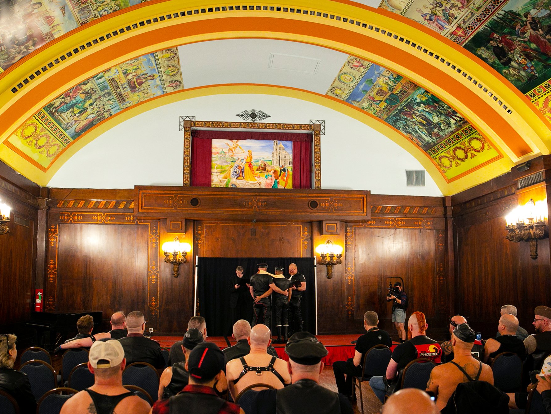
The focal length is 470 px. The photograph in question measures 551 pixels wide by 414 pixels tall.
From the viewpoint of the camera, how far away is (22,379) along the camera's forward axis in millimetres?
3612

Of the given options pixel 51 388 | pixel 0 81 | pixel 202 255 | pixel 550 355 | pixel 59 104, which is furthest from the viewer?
pixel 202 255

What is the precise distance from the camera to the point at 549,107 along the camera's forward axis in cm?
824

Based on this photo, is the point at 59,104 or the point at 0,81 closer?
the point at 0,81

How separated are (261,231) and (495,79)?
20.0 feet

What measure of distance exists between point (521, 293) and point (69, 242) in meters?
10.0

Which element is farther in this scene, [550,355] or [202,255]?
[202,255]

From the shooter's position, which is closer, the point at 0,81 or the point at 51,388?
the point at 51,388

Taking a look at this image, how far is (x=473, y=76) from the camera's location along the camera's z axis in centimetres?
879

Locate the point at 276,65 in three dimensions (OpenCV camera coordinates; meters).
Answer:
(0.03, -3.24, 10.81)

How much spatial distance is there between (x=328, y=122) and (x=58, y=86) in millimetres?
6412

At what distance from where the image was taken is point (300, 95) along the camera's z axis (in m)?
12.1

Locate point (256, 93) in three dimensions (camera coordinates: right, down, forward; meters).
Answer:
(-0.49, -2.90, 12.07)

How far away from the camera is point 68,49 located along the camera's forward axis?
26.8ft

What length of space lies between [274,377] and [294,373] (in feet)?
3.30

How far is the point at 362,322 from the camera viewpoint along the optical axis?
37.6 ft

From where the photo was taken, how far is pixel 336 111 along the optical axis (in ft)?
40.4

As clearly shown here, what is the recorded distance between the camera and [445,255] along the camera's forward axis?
1217 centimetres

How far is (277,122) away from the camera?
1212cm

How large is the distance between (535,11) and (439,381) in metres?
6.00

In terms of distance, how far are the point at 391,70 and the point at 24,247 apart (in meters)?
8.65

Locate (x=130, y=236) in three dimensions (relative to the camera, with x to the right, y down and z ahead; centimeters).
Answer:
(-349, 72, 1144)

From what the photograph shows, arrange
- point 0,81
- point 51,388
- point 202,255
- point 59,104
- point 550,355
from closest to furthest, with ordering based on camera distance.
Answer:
point 550,355 < point 51,388 < point 0,81 < point 59,104 < point 202,255
